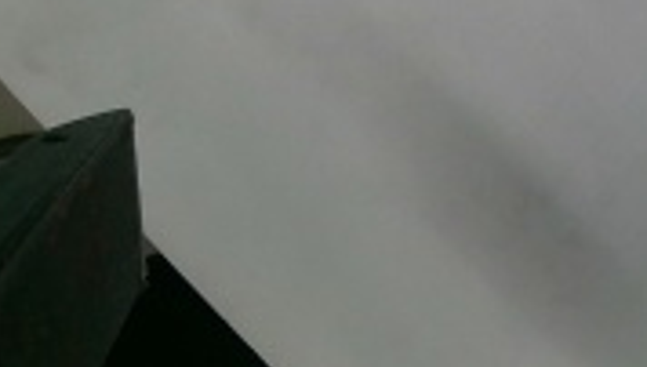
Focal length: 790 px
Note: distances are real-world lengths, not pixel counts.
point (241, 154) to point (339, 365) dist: 5 cm
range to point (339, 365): 19 cm
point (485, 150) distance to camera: 18 cm
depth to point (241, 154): 19 cm
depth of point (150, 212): 19 cm
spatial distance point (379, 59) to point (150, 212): 7 cm
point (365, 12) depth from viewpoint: 18 cm
